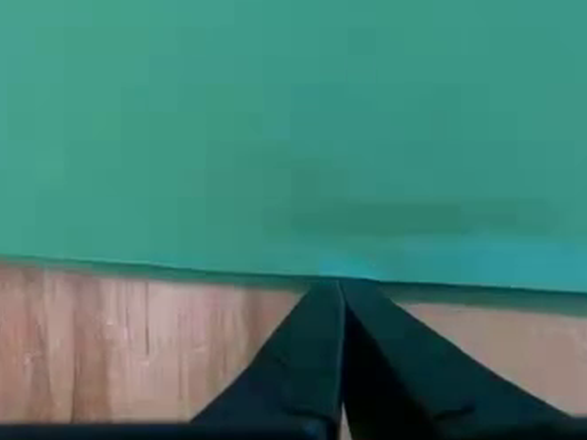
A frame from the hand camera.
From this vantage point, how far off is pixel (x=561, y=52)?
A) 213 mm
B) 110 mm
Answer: B) 110 mm
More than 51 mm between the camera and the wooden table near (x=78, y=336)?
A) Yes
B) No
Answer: A) Yes
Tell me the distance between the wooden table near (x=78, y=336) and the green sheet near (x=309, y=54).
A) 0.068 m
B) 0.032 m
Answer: A) 0.068 m
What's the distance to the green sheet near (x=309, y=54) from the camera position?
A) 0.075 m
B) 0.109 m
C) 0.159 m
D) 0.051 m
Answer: B) 0.109 m
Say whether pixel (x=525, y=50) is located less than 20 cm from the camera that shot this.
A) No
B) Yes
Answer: B) Yes
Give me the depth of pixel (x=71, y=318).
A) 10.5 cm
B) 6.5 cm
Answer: A) 10.5 cm
